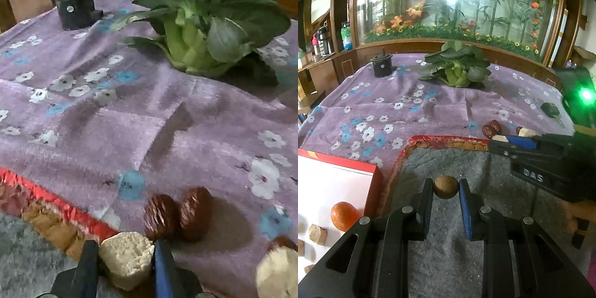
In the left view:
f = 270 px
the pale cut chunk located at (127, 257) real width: 0.9 inches
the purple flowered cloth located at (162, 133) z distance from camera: 7.3 inches
